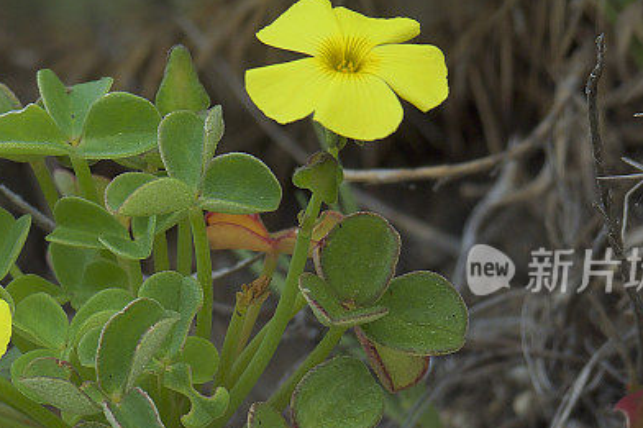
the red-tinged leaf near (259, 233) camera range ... 0.283 metres
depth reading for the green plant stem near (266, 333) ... 0.271 metres
